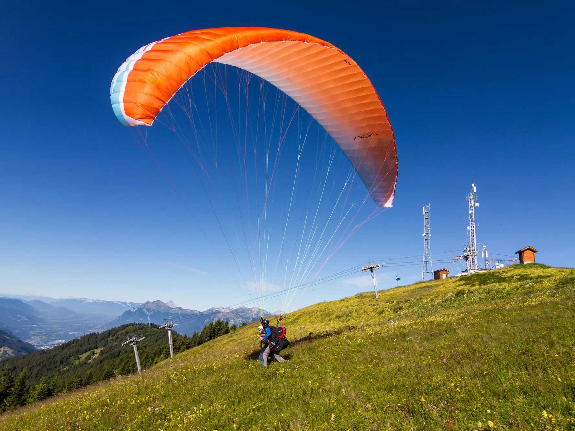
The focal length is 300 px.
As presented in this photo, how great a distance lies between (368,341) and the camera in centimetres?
1085

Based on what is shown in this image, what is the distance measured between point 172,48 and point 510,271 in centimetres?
3719

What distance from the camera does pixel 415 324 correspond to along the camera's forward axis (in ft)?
42.4

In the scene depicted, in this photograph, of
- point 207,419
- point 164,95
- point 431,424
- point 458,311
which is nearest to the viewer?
point 431,424

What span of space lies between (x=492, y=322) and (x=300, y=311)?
153ft

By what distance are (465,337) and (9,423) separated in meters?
13.2

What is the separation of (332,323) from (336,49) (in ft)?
88.9

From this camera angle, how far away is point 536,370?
17.9 feet

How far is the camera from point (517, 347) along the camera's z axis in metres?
6.93

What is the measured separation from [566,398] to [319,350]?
7.45m

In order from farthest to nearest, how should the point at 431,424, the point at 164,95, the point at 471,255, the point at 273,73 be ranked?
the point at 471,255 → the point at 273,73 → the point at 164,95 → the point at 431,424

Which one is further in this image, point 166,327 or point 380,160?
point 166,327

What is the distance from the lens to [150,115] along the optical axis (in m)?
7.93

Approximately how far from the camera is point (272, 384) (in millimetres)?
7891

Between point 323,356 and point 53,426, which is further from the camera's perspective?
point 323,356

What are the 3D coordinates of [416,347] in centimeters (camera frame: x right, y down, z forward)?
(374, 382, 881)

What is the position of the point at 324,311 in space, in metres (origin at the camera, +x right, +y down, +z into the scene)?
(5.25, 13.61, 43.00)

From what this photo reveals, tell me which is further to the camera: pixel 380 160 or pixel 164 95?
pixel 380 160

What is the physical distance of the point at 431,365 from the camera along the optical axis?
22.9ft

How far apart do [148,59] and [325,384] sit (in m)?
9.53

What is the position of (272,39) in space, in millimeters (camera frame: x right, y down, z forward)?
(-473, -5582, 9680)

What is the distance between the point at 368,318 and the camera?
27656mm

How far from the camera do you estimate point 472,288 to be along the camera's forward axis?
2627 cm
